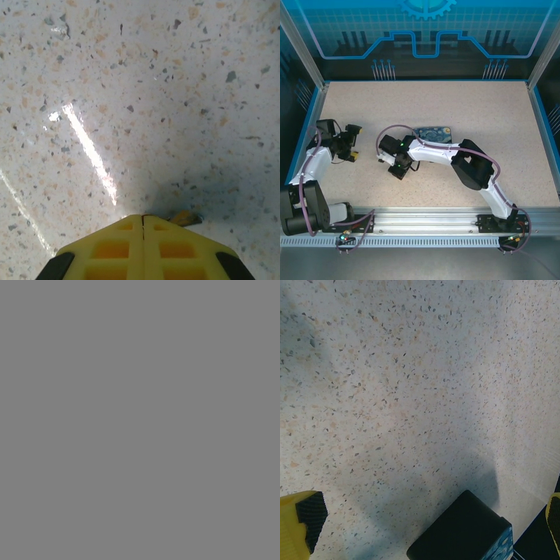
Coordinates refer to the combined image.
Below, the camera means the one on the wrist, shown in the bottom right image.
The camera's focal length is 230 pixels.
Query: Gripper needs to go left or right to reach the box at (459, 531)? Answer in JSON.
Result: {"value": "right"}
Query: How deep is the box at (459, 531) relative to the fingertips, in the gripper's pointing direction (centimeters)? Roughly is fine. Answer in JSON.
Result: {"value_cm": 13}
